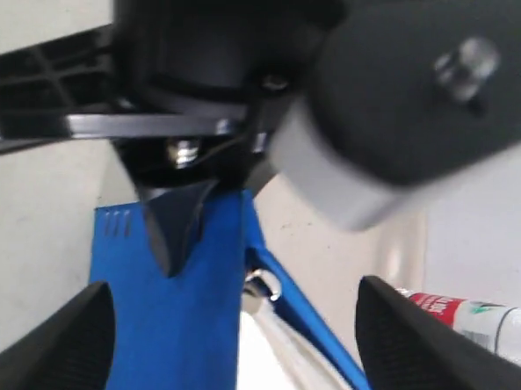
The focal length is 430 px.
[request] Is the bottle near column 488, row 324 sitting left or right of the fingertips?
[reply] right
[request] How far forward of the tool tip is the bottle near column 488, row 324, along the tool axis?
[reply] 175 mm
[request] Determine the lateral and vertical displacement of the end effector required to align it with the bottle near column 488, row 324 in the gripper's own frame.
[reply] 195 mm right, 140 mm down
